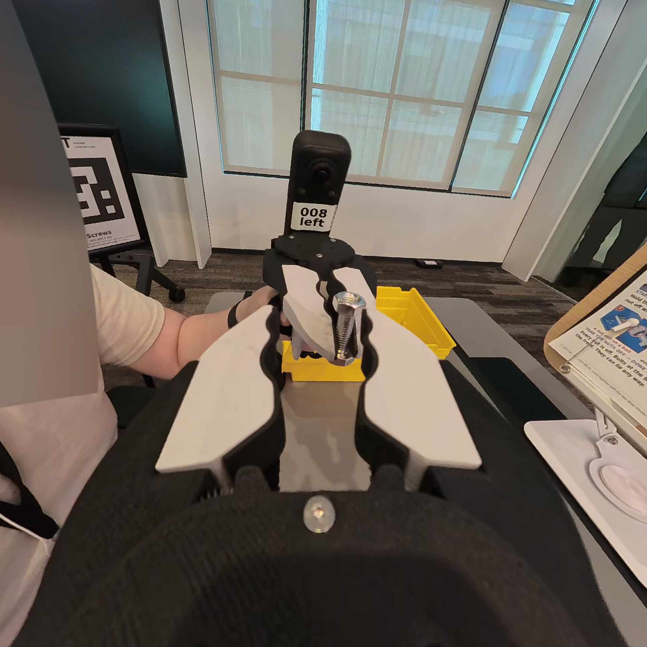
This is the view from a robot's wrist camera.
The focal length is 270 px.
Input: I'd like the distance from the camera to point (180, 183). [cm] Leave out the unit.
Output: 229.8
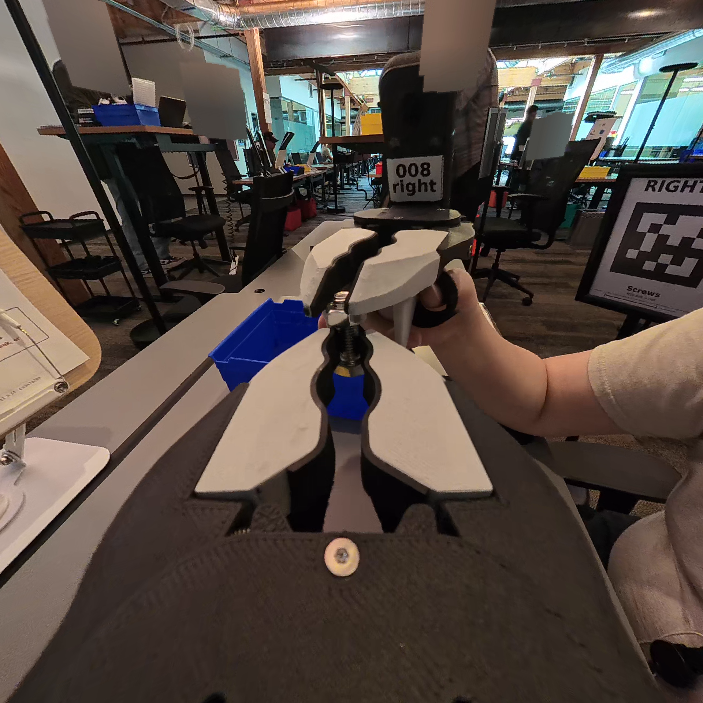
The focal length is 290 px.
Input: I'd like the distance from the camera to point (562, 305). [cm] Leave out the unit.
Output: 233.4
